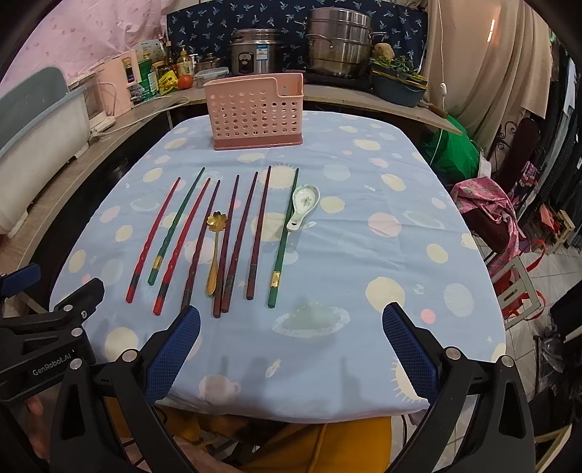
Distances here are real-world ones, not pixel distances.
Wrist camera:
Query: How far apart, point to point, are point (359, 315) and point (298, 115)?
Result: 36.6 cm
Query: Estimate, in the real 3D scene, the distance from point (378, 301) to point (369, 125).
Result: 51.8 cm
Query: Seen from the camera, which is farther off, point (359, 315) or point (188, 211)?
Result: Point (188, 211)
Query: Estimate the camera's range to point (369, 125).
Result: 53.9 cm
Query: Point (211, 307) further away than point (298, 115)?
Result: No
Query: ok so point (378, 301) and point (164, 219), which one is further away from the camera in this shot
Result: Point (164, 219)
